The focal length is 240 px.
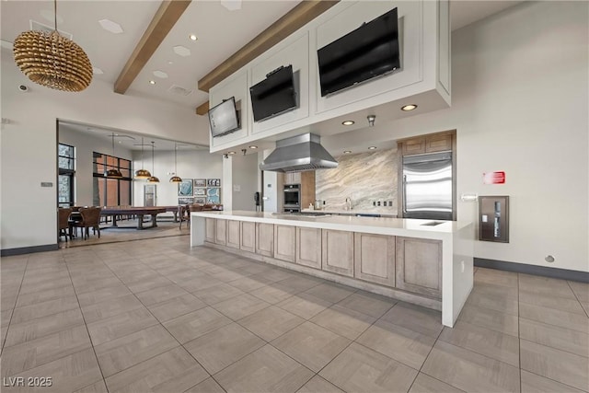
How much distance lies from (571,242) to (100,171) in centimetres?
1441

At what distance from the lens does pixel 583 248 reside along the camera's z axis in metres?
3.08

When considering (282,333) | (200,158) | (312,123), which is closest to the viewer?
(282,333)

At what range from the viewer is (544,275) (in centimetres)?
331

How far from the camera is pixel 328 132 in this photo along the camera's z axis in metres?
3.81

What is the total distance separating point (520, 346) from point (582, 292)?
6.37 ft

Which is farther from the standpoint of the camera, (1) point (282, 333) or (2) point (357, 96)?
(2) point (357, 96)

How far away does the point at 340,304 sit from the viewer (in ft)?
8.16

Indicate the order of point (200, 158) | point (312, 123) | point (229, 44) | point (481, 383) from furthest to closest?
point (200, 158)
point (229, 44)
point (312, 123)
point (481, 383)

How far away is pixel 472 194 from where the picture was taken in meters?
3.86

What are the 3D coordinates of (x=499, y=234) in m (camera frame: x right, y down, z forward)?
(3.16, 0.58, 3.63)

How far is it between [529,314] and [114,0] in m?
6.33

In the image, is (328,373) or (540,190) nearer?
(328,373)

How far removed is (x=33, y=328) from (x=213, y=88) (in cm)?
487

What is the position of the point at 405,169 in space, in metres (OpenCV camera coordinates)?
(2.19, -0.53, 4.66)

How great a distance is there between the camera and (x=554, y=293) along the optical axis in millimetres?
2729

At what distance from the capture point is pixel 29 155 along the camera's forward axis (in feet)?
16.0

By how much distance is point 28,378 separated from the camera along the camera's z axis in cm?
144

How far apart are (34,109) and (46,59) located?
3.98 m

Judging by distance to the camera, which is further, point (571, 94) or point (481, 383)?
point (571, 94)

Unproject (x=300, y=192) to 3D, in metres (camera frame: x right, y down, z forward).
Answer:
(0.18, -0.11, 6.93)

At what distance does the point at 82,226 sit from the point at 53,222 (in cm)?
136

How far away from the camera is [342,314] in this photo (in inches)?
89.2
